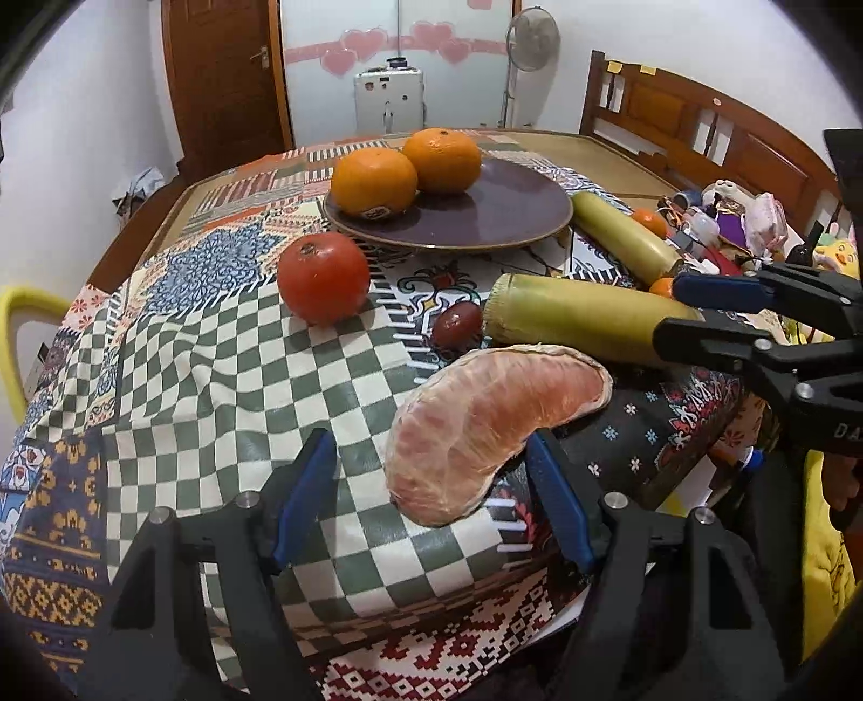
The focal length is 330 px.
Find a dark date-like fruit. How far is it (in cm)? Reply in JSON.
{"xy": [457, 329], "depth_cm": 15.1}
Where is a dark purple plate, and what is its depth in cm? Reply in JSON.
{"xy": [513, 205], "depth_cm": 25.0}
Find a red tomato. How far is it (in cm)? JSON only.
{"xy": [324, 278], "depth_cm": 14.6}
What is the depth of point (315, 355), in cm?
15.9
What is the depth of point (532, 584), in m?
0.15
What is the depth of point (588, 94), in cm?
117.6
